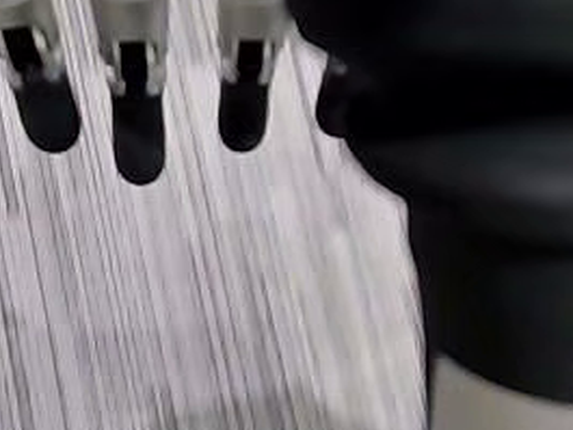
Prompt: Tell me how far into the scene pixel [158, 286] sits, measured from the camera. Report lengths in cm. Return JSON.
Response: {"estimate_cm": 58.1}

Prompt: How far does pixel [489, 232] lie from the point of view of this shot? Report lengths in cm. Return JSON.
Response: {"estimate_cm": 6.9}

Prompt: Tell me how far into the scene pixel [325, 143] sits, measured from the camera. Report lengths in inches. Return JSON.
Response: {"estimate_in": 27.8}

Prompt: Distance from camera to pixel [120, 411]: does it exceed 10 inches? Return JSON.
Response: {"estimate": true}

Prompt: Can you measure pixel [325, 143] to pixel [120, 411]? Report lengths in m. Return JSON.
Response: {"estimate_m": 0.348}

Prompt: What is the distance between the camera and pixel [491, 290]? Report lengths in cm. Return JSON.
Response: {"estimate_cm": 8.0}

